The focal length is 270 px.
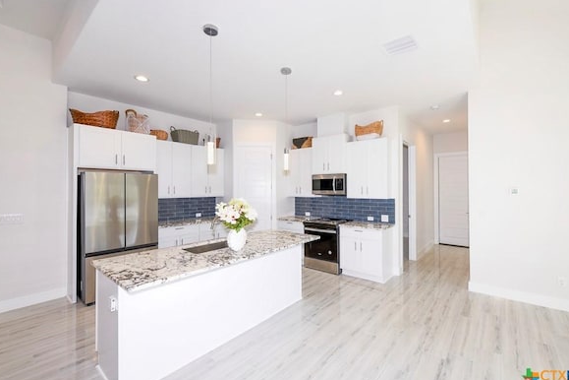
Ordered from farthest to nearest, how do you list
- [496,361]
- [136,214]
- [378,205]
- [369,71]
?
[378,205] → [136,214] → [369,71] → [496,361]

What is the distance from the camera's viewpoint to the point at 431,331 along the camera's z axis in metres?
2.70

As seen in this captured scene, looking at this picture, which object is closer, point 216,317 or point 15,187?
point 216,317

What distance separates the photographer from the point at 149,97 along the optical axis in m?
4.15

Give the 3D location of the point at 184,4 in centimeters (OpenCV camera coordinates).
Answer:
(-75, -139, 201)

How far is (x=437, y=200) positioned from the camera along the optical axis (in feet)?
21.9

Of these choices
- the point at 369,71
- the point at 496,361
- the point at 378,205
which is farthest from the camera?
the point at 378,205

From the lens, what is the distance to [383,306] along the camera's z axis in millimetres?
3286

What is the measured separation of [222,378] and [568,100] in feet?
15.4

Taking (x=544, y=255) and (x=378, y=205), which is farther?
(x=378, y=205)

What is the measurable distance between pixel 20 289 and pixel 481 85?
652 cm

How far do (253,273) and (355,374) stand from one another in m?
1.28

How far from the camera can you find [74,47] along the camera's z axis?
271 centimetres

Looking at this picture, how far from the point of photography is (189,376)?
2.13 meters

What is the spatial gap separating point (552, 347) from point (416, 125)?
4.18 meters

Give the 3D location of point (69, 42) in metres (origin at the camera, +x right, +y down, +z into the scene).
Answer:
(-2.24, -1.54, 2.83)

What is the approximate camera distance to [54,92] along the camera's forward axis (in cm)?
358

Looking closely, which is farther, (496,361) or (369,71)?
(369,71)

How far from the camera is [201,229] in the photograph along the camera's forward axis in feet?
16.1

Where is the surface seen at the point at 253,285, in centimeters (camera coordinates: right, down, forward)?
(-33, 100, 283)

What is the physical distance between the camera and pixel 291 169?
5.63 m

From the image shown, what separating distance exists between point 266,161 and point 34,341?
4.00 m

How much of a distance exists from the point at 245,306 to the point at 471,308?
2.72m
